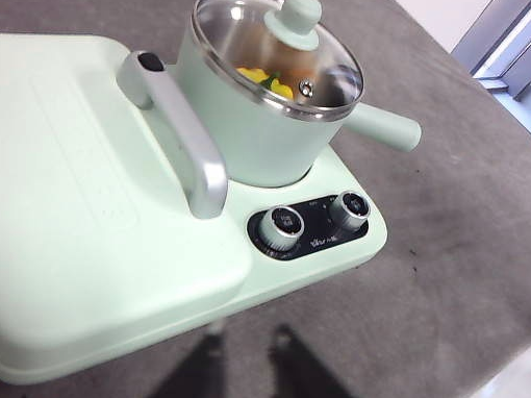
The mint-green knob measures 4.2 cm across.
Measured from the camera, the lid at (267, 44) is 37.2 cm away.
